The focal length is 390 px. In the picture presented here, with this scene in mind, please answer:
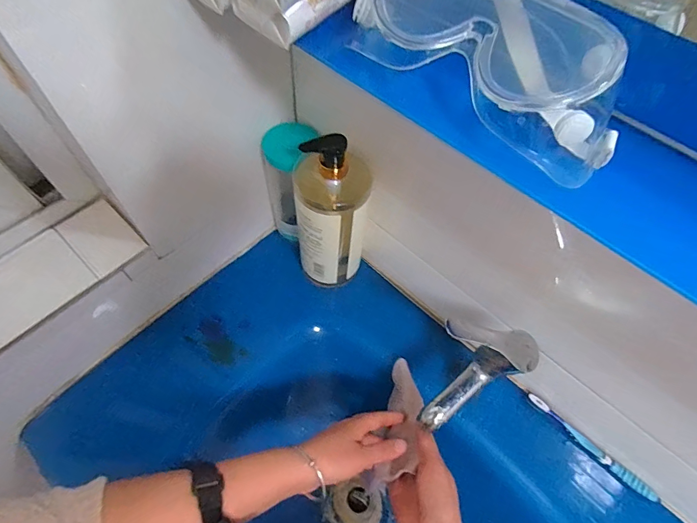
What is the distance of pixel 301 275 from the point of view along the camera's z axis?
0.628m

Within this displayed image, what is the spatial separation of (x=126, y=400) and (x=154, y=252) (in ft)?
0.766

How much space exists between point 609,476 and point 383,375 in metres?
0.317

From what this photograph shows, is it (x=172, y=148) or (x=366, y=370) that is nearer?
(x=172, y=148)

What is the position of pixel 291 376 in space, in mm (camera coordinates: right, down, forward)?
(-89, 178, 601)

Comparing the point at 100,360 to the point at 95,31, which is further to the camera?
the point at 100,360

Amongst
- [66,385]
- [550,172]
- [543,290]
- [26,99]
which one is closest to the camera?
[550,172]

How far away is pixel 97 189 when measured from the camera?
19.57 inches

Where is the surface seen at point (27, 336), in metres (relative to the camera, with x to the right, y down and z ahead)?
(-0.360, 0.084, 0.431)

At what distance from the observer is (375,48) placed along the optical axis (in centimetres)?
26.9

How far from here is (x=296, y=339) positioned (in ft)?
1.995

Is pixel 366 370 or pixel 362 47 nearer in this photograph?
pixel 362 47

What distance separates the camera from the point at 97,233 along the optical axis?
507mm

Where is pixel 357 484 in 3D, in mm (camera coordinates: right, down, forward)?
(13, 356, 627)

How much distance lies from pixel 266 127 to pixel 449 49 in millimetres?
322

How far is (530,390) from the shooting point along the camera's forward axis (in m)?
0.555

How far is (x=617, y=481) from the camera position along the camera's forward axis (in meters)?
0.515

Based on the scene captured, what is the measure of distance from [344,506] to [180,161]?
0.555 m

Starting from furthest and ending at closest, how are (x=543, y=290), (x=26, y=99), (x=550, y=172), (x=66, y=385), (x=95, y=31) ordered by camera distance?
1. (x=66, y=385)
2. (x=543, y=290)
3. (x=26, y=99)
4. (x=95, y=31)
5. (x=550, y=172)

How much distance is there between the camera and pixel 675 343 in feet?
1.295

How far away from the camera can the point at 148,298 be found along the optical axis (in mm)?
549

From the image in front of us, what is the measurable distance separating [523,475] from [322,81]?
0.582 metres

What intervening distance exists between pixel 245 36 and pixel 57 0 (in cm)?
16.3
